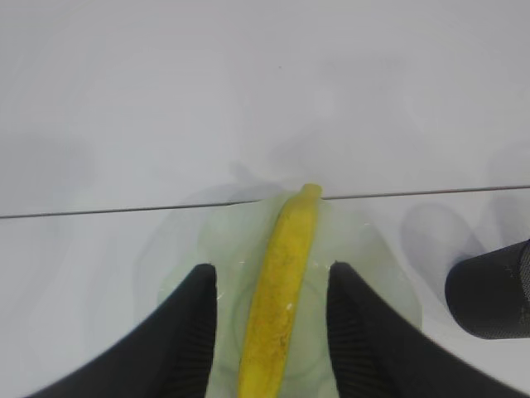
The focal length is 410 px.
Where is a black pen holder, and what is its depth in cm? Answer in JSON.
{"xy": [493, 290], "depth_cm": 34.6}
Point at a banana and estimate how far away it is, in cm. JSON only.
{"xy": [281, 307], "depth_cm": 34.5}
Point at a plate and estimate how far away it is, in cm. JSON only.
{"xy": [364, 265], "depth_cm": 38.2}
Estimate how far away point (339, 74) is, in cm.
48.7
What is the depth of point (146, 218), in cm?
38.5
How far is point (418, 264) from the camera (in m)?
0.418
